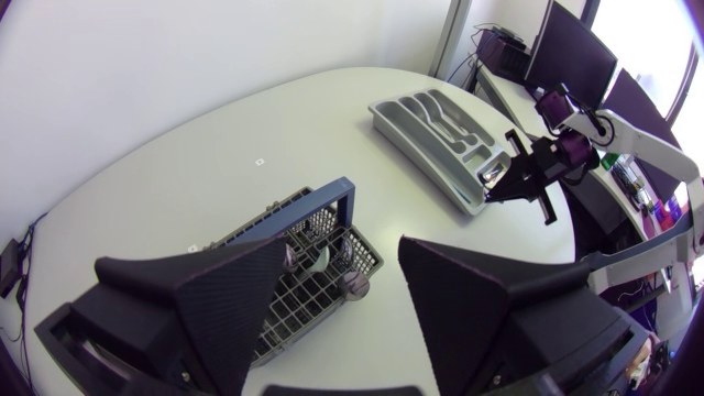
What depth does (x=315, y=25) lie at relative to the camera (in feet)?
2.190

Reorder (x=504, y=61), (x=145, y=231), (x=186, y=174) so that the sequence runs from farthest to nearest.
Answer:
(x=504, y=61)
(x=186, y=174)
(x=145, y=231)

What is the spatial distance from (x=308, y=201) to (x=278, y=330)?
5.74 inches

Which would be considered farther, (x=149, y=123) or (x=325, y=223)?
(x=149, y=123)

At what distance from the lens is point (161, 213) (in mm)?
406

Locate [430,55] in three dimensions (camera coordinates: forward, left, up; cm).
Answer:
(119.7, -49.2, 68.8)

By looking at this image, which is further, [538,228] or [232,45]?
[232,45]

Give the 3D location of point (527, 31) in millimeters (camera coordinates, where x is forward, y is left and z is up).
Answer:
(1275, -1448, 1158)

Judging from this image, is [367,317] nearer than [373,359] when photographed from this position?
No

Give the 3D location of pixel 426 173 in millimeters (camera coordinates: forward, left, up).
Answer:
(536, -189, 15)

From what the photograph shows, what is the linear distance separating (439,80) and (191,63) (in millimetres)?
858

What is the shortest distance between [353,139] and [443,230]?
0.970 ft

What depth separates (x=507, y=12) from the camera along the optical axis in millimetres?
1322

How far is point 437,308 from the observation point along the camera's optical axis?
6.8 cm

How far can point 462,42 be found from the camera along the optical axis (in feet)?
3.990

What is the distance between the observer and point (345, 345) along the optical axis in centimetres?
31.2

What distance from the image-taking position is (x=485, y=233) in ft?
1.505

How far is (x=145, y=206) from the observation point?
41.0 cm

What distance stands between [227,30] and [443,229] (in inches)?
27.15

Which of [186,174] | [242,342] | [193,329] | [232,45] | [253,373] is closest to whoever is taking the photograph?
[193,329]

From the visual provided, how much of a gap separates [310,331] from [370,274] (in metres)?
0.151

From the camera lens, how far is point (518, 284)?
3.8 centimetres
